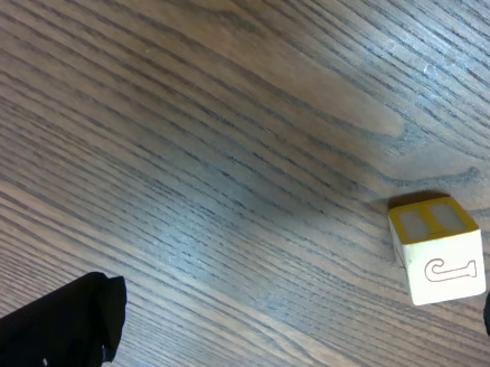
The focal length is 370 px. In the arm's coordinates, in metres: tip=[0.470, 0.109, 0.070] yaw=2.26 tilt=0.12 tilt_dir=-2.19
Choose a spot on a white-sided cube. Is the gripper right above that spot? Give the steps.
White-sided cube: at (435, 228)
Where the gripper would land: (294, 186)
Error right in the picture: about 0.057 m
Error up in the picture: about -0.007 m
Picture right, in the arm's axes = (cos(yaw), sin(yaw)) = (cos(2.26), sin(2.26)) = (-0.636, 0.772)
Picture up, in the arm's axes = (-sin(yaw), cos(yaw)) = (-0.772, -0.636)
Move = error right * picture right + error up * picture up = 0.057 * (-0.636, 0.772) + (-0.007) * (-0.772, -0.636) = (-0.031, 0.048) m
Goal = tip + move = (0.470, 0.109) + (-0.031, 0.048) = (0.439, 0.157) m
Length of the move = sqrt((-0.031)^2 + 0.048^2) = 0.057 m
Lined up (within 0.02 m)? 0.057 >= 0.02, so no
